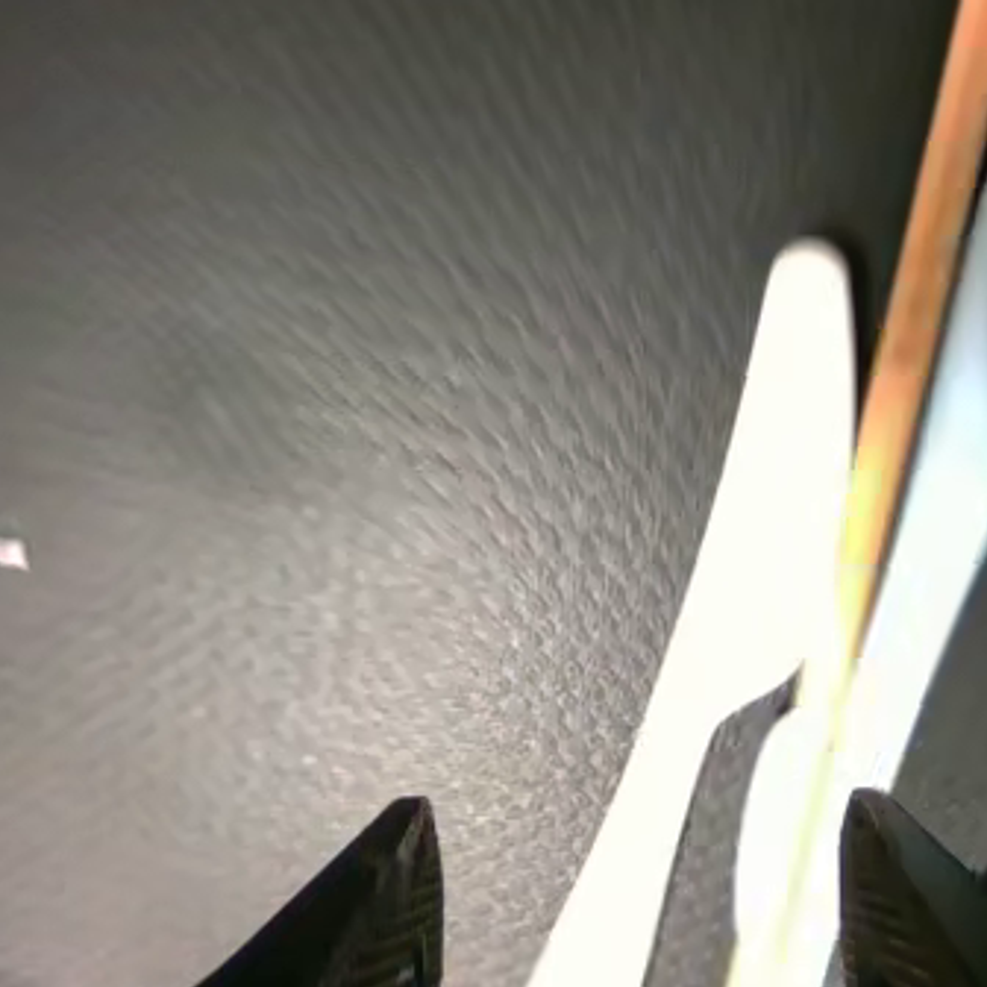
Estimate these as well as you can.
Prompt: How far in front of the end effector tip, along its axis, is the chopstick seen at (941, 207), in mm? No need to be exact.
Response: 86 mm

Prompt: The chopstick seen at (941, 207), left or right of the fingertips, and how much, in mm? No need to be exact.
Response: 48 mm right

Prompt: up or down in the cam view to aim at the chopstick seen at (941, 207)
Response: Up

